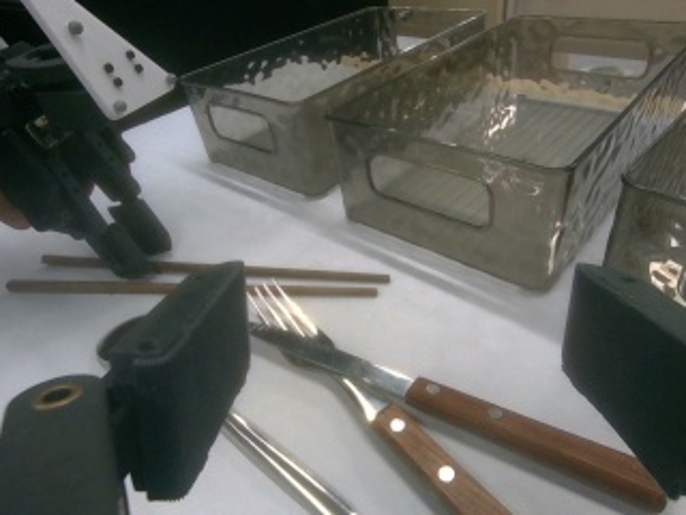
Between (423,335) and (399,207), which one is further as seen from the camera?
(399,207)

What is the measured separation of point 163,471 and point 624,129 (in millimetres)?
272

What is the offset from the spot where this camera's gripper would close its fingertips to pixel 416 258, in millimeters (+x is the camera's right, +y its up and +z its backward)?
(32, 6, -176)

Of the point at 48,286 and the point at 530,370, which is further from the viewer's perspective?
the point at 48,286

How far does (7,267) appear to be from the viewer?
0.35m

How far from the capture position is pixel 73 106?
0.24 m

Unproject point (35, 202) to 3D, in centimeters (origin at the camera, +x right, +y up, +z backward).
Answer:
(-15.9, 2.8, -24.7)

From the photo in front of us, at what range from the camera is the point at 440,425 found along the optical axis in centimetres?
19.8

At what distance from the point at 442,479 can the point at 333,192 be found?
24.0 centimetres

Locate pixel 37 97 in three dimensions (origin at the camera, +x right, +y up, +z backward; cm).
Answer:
(-14.4, 7.5, -22.5)

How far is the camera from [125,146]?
0.31 metres

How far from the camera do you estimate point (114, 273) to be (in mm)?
308

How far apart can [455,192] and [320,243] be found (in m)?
0.11

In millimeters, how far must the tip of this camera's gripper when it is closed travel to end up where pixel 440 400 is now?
101

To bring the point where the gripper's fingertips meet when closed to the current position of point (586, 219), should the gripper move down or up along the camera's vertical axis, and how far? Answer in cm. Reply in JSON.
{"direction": "up", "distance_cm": 2.7}

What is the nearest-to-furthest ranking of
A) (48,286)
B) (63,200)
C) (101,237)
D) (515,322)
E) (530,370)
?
(530,370) → (515,322) → (63,200) → (101,237) → (48,286)

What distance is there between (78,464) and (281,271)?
245 millimetres

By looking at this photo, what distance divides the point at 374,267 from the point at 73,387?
0.23m

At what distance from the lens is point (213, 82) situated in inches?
16.69

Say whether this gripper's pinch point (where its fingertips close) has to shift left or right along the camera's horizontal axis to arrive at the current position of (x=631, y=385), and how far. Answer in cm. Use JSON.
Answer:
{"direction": "right", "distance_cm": 3.7}

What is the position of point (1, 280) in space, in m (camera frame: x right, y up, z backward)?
(-0.240, -0.016, -0.337)

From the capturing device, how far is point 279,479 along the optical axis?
0.628 feet

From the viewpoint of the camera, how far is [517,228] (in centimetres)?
23.0

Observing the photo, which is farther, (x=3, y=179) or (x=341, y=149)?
(x=341, y=149)

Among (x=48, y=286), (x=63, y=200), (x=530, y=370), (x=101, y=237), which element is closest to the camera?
(x=530, y=370)

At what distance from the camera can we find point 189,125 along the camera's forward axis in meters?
0.52

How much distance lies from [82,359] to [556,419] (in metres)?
0.25
